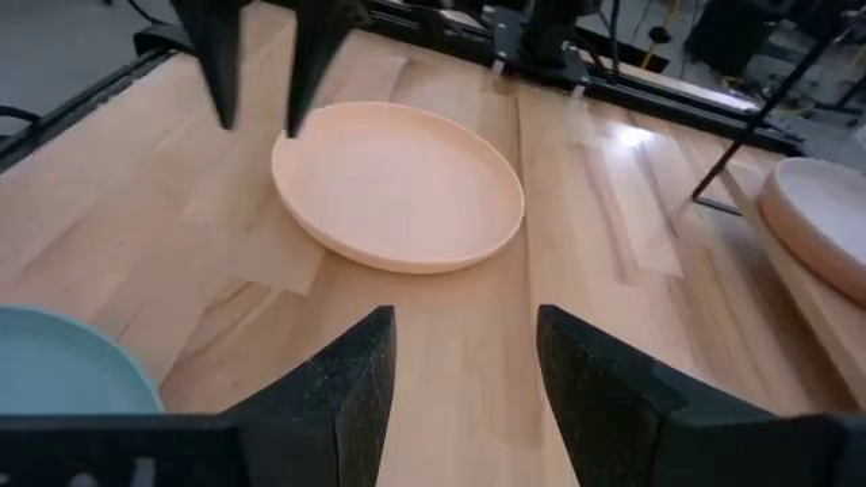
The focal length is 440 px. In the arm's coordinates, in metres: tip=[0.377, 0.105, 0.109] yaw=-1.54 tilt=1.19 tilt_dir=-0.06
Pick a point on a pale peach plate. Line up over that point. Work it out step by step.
Pale peach plate: at (399, 183)
Spot straight below the gripper: below the image
Error right in the image ≈ -0.008 m
Error up in the image ≈ 0.216 m
Image right, in the arm's axes = (cos(yaw), sin(yaw)) = (cos(-1.54), sin(-1.54)) = (0.031, -1.000)
Image up, in the arm's axes = (-sin(yaw), cos(yaw)) = (1.000, 0.031)
Move = error right × image right + error up × image up = -0.008 × (0.031, -1.000) + 0.216 × (1.000, 0.031) = (0.216, 0.015) m
Goal = tip + move = (0.377, 0.105) + (0.216, 0.015) = (0.593, 0.120) m
Length of the move = √(0.216² + 0.015²) = 0.217 m
Lined up before the move (within 0.02 m)? 0.217 ≥ 0.02, so no
